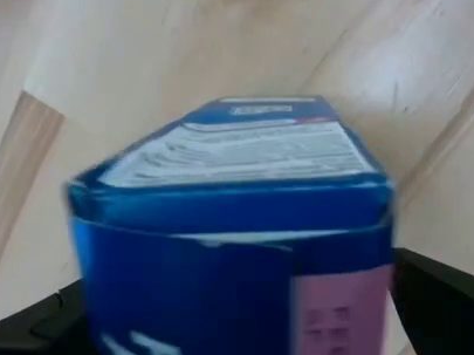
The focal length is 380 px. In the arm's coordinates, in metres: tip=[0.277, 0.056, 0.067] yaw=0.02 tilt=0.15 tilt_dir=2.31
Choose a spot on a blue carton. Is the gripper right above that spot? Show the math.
Blue carton: pixel (237, 251)
Going straight down, the gripper lands at: (274, 262)
Error right in the picture ≈ -0.004 m
Error up in the picture ≈ 0.026 m
Picture right, in the arm's axes = (cos(yaw), sin(yaw)) = (cos(0.02), sin(0.02)) = (1.000, 0.020)
Picture up, in the arm's axes = (-sin(yaw), cos(yaw)) = (-0.020, 1.000)
Move = error right × picture right + error up × picture up = -0.004 × (1.000, 0.020) + 0.026 × (-0.020, 1.000) = (-0.005, 0.026) m
New position = tip + move = (0.277, 0.056) + (-0.005, 0.026) = (0.272, 0.082) m
Distance to move = √((-0.005)² + 0.026²) = 0.026 m
Lined up (within 0.02 m)? 0.026 ≥ 0.02, so no
